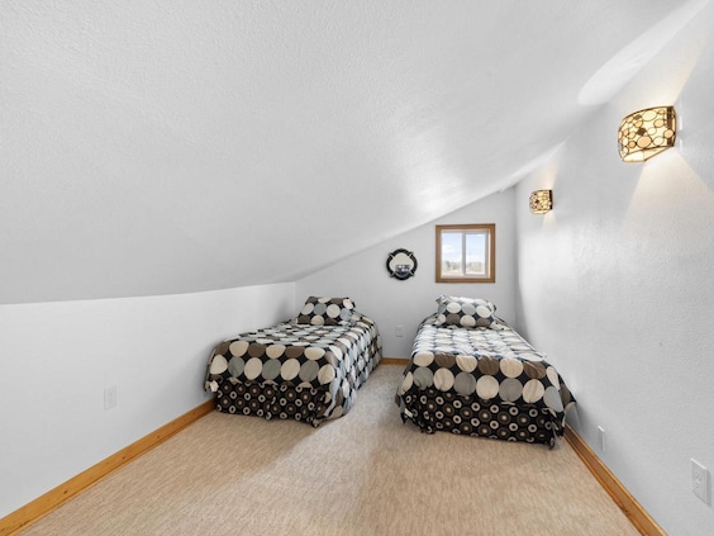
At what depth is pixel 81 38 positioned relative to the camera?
2.05ft

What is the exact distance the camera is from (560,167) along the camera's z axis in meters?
2.81

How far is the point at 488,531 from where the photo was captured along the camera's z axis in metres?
1.62

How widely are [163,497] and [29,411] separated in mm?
725

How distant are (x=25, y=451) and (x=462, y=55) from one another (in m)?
2.33

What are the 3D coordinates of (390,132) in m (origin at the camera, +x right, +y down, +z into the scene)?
(0.12, -0.50, 1.40)

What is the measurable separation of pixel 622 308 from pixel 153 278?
7.89 ft

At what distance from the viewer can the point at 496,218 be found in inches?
174

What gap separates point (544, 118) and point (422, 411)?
1.97 meters

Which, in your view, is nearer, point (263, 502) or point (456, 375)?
point (263, 502)

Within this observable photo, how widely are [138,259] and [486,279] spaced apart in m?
3.72

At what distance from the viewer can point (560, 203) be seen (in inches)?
109

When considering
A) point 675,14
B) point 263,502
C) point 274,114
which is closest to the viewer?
point 274,114

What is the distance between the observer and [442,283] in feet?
14.7

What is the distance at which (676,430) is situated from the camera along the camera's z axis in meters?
1.45

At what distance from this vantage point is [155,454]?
7.43ft

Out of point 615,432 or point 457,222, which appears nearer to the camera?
point 615,432

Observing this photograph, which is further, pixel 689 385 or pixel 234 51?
pixel 689 385

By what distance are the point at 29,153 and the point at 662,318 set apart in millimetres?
2141

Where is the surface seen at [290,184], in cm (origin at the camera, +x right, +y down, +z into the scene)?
(-27, -34, 154)

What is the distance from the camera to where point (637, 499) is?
1.69m

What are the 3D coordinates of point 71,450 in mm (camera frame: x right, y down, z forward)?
(-1414, 903, 1859)

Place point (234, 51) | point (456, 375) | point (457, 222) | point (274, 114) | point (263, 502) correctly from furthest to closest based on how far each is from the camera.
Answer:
point (457, 222), point (456, 375), point (263, 502), point (274, 114), point (234, 51)
